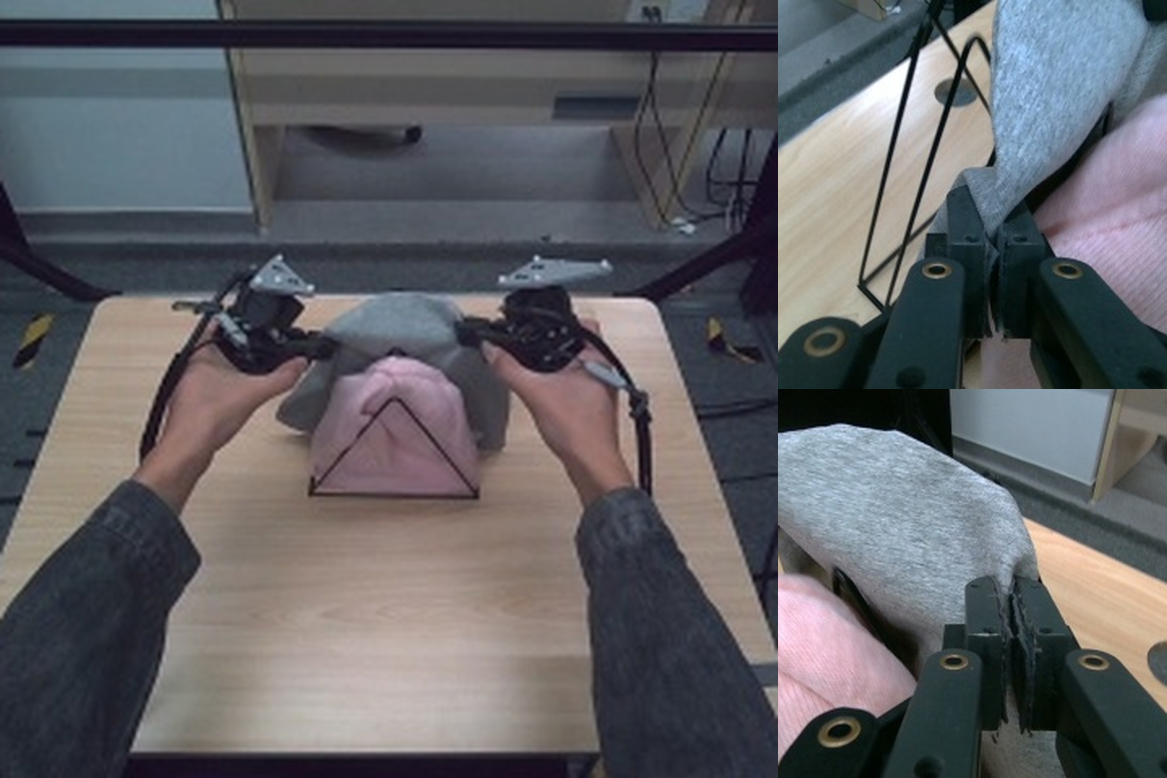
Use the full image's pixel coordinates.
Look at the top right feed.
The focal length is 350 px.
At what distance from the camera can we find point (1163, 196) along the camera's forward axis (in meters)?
0.11

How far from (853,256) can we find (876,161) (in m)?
0.10

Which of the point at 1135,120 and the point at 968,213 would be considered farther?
the point at 1135,120

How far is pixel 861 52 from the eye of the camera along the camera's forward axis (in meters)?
1.36

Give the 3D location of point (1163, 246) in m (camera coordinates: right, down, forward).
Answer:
(0.055, 0.015, 0.106)

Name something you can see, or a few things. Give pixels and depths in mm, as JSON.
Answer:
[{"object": "grey fabric", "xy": [1056, 98], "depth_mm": 94}]

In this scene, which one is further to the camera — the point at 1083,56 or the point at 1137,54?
the point at 1137,54

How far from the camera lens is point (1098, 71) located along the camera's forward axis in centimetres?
10.9

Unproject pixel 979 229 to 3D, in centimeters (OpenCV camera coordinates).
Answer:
(0.2, 0.9, 8.7)

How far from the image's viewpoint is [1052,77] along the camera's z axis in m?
0.09

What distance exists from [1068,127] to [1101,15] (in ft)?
0.13

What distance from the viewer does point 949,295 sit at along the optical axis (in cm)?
6.3

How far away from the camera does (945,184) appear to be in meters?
0.32

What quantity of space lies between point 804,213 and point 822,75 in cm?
116.5

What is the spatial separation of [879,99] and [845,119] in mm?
44

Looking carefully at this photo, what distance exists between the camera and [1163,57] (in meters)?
0.17

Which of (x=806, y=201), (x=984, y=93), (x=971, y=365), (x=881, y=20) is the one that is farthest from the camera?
(x=881, y=20)

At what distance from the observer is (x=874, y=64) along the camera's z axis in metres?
1.33
